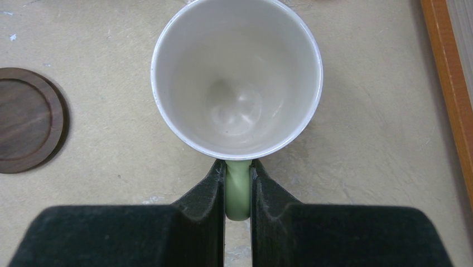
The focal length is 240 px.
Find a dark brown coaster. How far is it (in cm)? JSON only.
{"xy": [33, 111], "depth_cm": 20.4}
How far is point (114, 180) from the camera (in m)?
0.212
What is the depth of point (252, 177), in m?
0.113
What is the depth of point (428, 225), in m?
0.033
